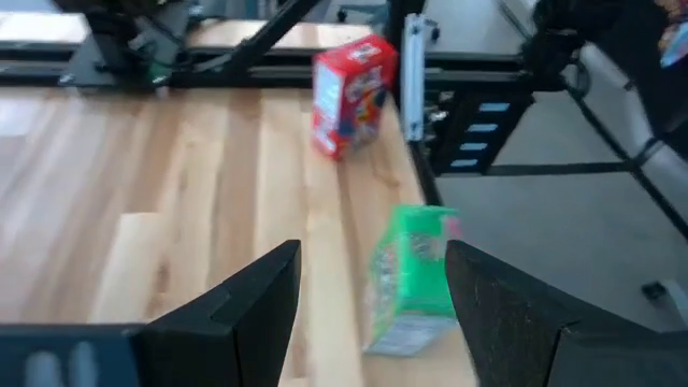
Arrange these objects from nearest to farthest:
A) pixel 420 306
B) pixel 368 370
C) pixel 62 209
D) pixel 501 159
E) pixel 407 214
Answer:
pixel 420 306 → pixel 407 214 → pixel 368 370 → pixel 62 209 → pixel 501 159

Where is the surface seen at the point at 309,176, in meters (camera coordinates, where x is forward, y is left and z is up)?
(0.402, 0.043, 0.023)

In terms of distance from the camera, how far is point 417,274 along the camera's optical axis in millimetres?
205

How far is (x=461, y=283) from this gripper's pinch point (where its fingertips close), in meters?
0.027

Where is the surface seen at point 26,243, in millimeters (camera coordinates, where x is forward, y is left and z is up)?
(320, 297, -44)

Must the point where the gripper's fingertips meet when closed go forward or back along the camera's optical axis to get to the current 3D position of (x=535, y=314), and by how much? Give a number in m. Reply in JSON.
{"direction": "back", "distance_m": 0.046}

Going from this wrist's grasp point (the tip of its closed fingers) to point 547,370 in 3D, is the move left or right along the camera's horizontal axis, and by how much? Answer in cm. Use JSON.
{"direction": "right", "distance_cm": 2.5}

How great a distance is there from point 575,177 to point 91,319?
1925mm

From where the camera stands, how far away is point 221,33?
563 mm

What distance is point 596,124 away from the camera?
76.17 inches

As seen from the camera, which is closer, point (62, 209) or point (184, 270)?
point (184, 270)

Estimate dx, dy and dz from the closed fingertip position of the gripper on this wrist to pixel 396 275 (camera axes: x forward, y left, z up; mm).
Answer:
(115, -22, -32)

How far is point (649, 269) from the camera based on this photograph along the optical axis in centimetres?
139.3

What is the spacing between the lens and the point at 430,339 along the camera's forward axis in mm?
246

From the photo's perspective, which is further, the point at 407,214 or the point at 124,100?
the point at 124,100

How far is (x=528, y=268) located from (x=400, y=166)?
1.160m

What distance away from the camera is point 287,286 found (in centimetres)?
8.8

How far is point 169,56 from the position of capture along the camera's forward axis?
46.9cm

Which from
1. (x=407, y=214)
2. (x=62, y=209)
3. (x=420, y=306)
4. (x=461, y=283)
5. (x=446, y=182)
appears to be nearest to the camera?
(x=461, y=283)

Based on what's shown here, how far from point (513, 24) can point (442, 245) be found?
10.125 ft

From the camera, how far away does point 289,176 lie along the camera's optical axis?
399 mm

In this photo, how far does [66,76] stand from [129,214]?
0.222 metres

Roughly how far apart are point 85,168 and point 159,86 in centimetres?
13.8

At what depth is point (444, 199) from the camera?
150.7 centimetres

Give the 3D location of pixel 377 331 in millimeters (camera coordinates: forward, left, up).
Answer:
(259, -24, -101)

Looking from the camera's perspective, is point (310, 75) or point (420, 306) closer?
point (420, 306)

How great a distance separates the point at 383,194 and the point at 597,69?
8.693 ft
